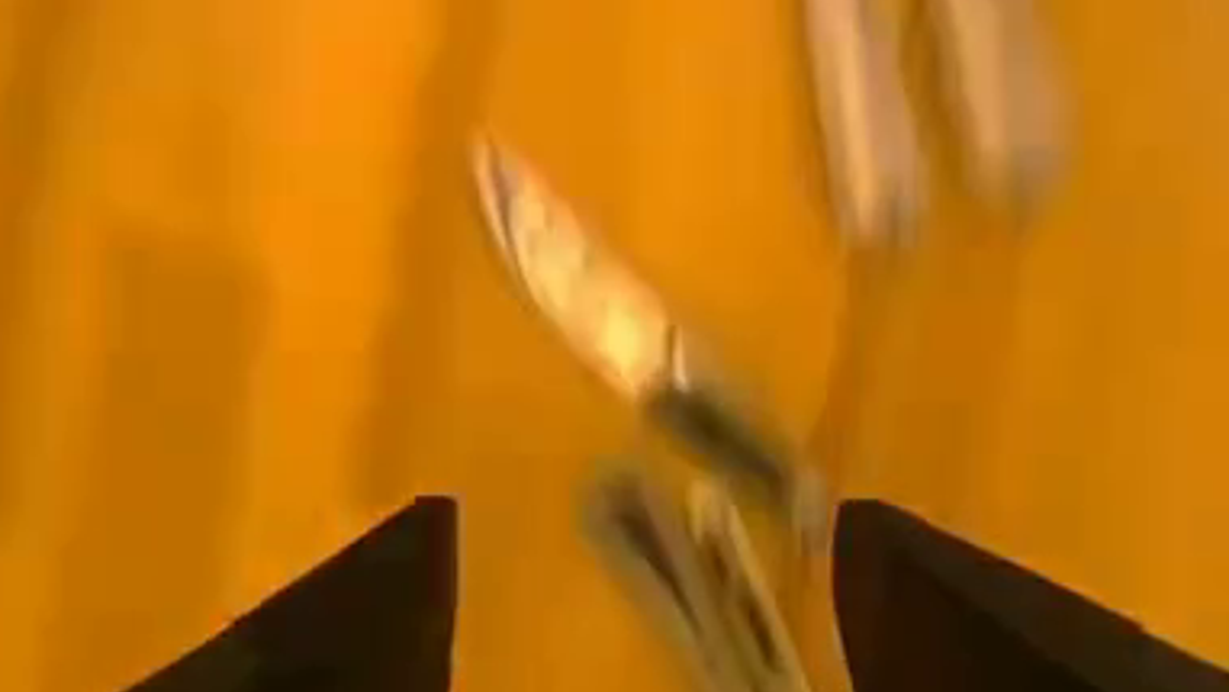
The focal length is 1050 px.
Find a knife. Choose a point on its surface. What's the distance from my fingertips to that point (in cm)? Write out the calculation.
Where the fingertips would meet: pixel (624, 557), depth ≈ 11.0 cm
Knife: pixel (606, 313), depth ≈ 25.0 cm
Forward = object depth − fingertip depth = 25.0 − 11.0 = 14.0 cm
Right of the fingertips ≈ 0.9 cm
Down from the fingertips ≈ -3.4 cm
Distance = √(forward² + right² + down²) = √(14.0² + 0.9² + (-3.4)²) = 14.4 cm
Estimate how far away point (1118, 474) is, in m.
0.234
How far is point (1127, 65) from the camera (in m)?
0.234
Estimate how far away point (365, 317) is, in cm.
25.8
